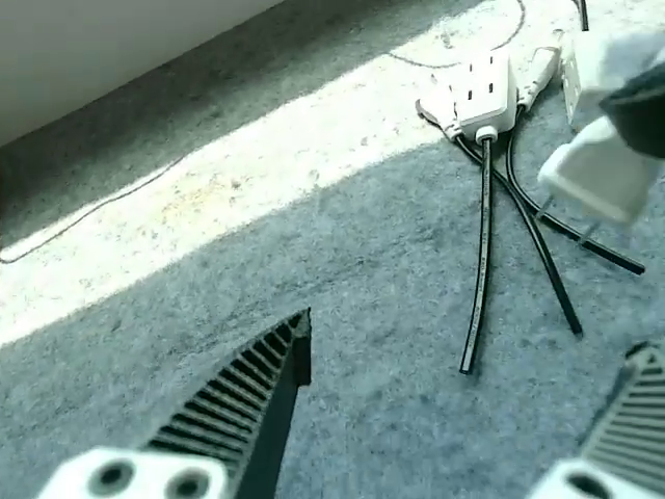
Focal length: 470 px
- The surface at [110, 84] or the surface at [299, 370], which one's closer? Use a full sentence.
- Between the surface at [110, 84] and the surface at [299, 370], the nearer to the camera turns out to be the surface at [299, 370].
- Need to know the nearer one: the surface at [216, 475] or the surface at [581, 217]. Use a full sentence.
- Comparing the surface at [216, 475] with the surface at [581, 217], the nearer to the camera is the surface at [216, 475].
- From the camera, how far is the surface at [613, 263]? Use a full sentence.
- The z-distance from the camera to the surface at [613, 263] is 211 millimeters.
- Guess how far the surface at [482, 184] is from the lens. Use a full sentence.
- The picture puts the surface at [482, 184] at a depth of 248 millimeters.
